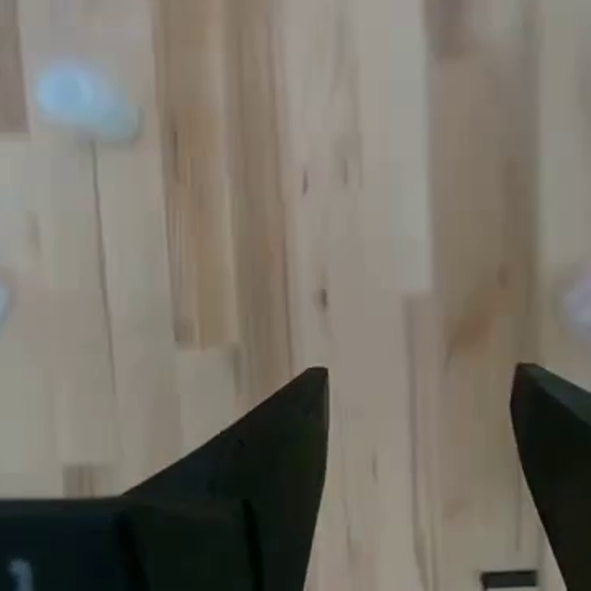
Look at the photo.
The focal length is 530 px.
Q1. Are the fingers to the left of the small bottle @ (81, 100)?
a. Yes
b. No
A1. b

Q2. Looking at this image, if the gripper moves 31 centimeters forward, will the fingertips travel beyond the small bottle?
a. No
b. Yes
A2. b

